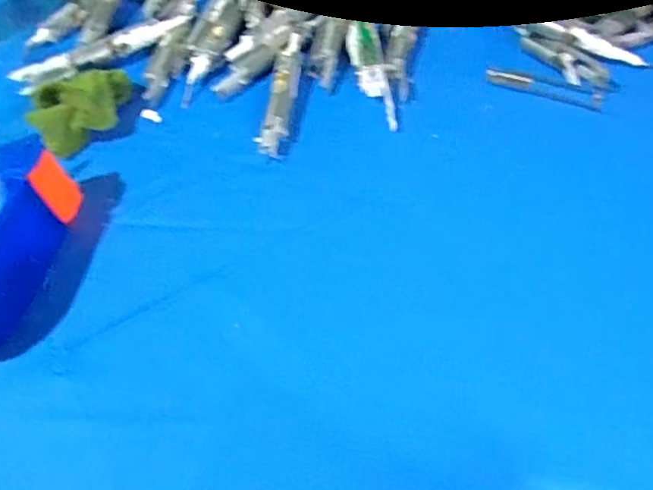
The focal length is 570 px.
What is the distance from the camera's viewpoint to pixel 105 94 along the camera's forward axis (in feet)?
1.465

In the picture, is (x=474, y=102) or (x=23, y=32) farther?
(x=23, y=32)

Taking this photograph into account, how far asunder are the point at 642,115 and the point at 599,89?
0.039 metres

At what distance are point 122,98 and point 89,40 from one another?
0.077 meters

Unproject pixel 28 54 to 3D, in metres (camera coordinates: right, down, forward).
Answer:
(-0.270, -0.172, 0.512)

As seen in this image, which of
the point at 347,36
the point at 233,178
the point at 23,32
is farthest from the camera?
the point at 23,32

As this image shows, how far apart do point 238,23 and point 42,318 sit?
30.3cm

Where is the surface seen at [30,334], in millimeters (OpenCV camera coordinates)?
(-200, 61, 382)

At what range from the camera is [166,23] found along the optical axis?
51.0 centimetres

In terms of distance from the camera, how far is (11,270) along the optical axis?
0.364 metres

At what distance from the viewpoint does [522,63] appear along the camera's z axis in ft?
1.556

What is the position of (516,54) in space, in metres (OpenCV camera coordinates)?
(0.160, -0.160, 0.479)

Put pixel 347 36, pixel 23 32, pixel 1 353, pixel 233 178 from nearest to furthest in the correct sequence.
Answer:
pixel 1 353 < pixel 233 178 < pixel 347 36 < pixel 23 32

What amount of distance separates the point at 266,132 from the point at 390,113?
0.099 metres

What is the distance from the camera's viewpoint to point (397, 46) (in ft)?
1.585

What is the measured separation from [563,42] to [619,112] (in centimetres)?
7.3

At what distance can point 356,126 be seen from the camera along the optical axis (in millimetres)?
448

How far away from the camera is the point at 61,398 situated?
0.344 metres

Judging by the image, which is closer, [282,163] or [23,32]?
[282,163]

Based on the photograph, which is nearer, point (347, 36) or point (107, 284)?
point (107, 284)

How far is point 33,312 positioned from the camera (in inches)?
15.05

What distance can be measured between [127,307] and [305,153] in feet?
0.569

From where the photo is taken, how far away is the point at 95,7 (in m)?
0.531
